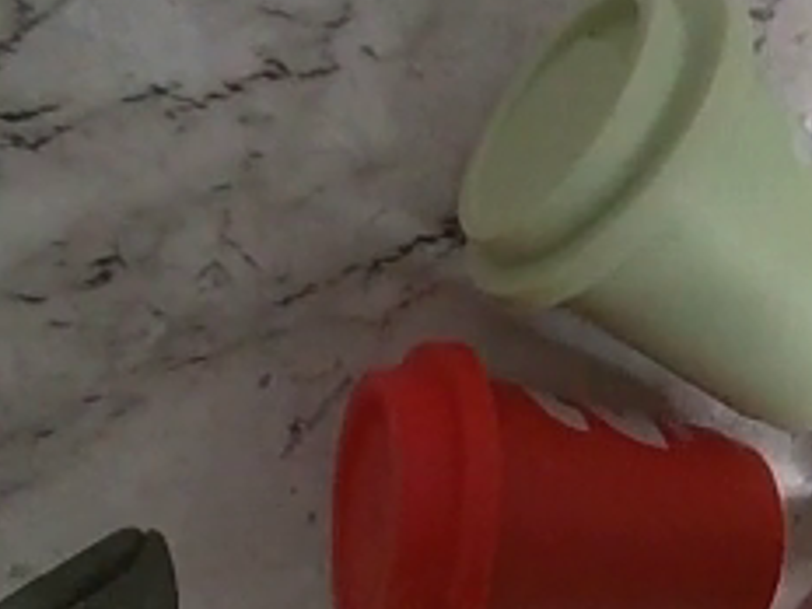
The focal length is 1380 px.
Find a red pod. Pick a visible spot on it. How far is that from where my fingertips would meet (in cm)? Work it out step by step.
Where the fingertips would meet: pixel (455, 562), depth ≈ 15.0 cm
Red pod: pixel (519, 523), depth ≈ 12.9 cm
Forward = object depth - fingertip depth = 12.9 - 15.0 = -2.1 cm
Right of the fingertips ≈ 0.7 cm
Down from the fingertips ≈ -0.6 cm
Distance = √(forward² + right² + down²) = √((-2.1)² + 0.7² + (-0.6)²) = 2.3 cm
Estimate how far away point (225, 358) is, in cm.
15.3
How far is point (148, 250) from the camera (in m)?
0.149
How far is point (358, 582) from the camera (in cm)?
14.0
